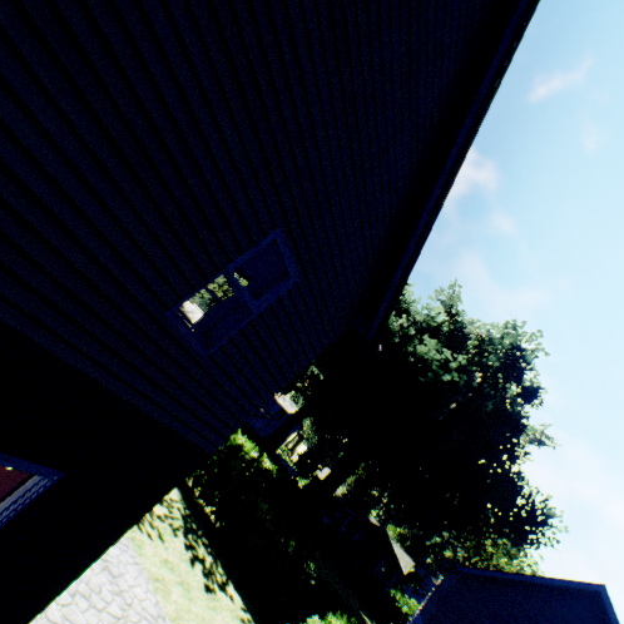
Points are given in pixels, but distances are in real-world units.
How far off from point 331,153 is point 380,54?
1175 mm

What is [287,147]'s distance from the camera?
4157 mm

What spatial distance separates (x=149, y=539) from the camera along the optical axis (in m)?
12.1

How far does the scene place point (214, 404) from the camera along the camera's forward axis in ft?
19.6

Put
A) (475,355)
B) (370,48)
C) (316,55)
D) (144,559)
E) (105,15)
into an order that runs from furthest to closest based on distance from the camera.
(475,355) > (144,559) > (370,48) > (316,55) > (105,15)

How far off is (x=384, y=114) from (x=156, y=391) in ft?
14.4

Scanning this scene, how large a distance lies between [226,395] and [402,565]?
71853 millimetres

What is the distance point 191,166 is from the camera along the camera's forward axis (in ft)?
11.8

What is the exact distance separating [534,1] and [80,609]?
474 inches

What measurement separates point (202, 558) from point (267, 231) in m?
13.8

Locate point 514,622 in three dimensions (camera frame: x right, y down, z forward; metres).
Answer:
(10.23, 15.54, 20.48)

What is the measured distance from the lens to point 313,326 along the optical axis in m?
6.59

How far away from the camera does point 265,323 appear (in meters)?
5.67

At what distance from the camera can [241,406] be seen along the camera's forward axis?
649 centimetres

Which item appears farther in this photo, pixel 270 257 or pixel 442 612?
pixel 442 612

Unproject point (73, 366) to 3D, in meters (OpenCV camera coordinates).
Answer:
(-2.26, 0.50, 4.02)

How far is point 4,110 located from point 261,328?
3.65 m

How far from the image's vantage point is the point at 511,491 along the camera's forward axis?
3812cm

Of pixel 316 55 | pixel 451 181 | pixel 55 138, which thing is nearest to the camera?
pixel 55 138

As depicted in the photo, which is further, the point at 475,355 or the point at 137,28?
the point at 475,355

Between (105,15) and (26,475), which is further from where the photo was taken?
(26,475)

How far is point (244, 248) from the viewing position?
15.1 ft

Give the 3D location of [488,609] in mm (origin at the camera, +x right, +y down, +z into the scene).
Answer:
(9094, 15216, 20961)
